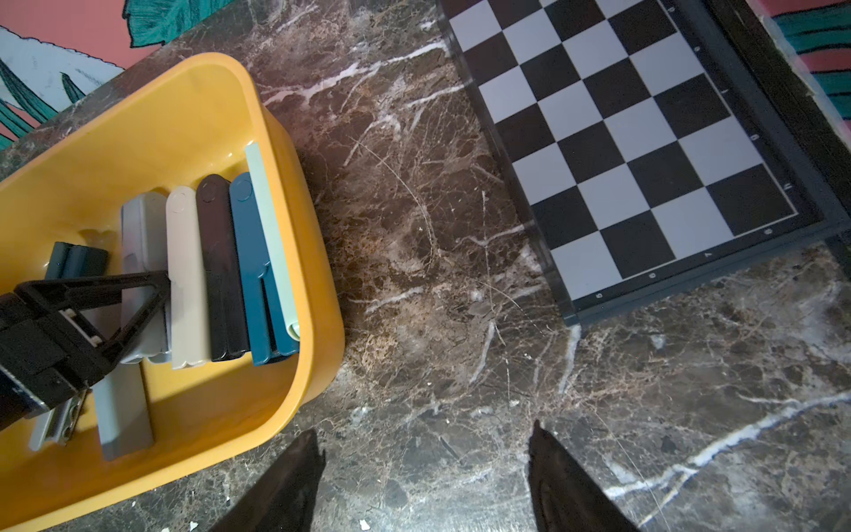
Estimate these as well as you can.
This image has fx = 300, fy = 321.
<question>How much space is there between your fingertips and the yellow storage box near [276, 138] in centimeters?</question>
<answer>About 19.2 centimeters from the yellow storage box near [276, 138].</answer>
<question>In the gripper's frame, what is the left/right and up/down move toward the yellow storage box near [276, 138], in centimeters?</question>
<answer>To line the gripper up with the yellow storage box near [276, 138] in its own frame, it should move 9.7 centimeters to the left and 7.5 centimeters up.</answer>
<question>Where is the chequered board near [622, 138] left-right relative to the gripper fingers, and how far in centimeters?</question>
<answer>That's 11.3 centimeters to the right.</answer>
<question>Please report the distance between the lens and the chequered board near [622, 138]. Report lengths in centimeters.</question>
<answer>17.0 centimeters, roughly.</answer>
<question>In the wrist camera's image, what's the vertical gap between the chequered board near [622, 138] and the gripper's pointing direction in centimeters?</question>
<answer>7.6 centimeters up in the tool frame.</answer>
